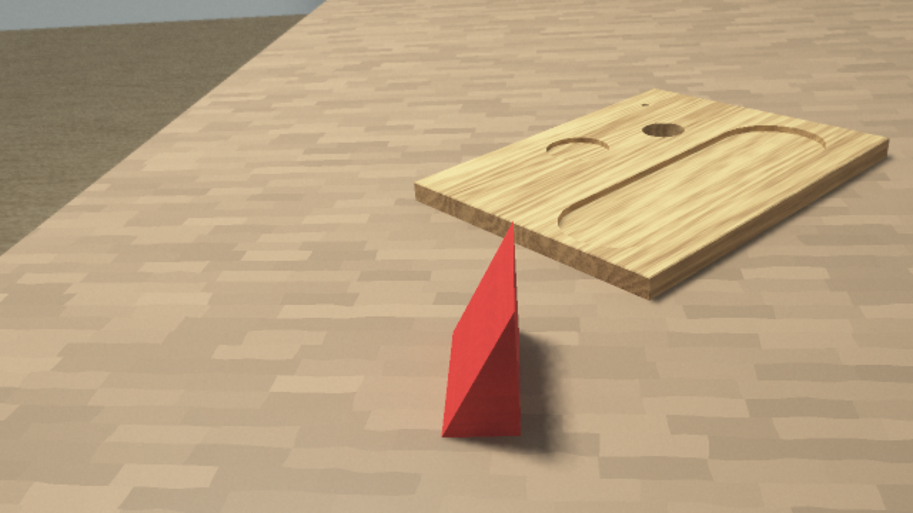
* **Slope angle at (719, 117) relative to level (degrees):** 0 degrees
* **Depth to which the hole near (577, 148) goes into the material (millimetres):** 3 millimetres
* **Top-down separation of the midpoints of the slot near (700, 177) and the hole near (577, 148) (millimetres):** 72 millimetres
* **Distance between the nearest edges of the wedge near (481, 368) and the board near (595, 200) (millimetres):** 48 millimetres
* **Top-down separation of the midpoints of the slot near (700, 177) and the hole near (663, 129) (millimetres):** 69 millimetres
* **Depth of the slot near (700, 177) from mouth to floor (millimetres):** 4 millimetres
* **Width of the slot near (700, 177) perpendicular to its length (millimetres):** 52 millimetres
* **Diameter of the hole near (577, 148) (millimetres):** 33 millimetres
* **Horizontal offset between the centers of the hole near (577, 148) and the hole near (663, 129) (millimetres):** 52 millimetres
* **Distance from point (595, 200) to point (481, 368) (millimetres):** 166 millimetres
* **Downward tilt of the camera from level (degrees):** 28 degrees
